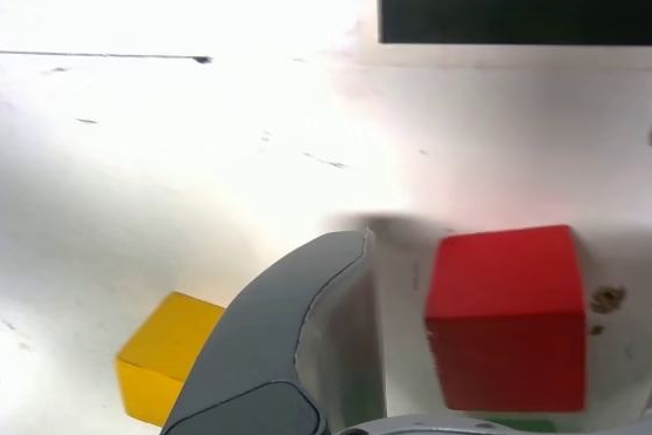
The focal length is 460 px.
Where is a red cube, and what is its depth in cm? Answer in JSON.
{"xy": [504, 312], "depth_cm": 11.4}
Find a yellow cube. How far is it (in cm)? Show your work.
Pixel: (155, 361)
Opposite edges: (128, 413), (189, 296)
Size in the image = √((189 - 128)² + (413 - 296)²) = 132 px
Actual size ≈ 5.4 cm
Depth = focal length × actual size / size in the image = 460 × 5.4 / 132 = 18.8 cm
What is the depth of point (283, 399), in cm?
7.3
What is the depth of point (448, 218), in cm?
14.6
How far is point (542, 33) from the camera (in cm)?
10.9
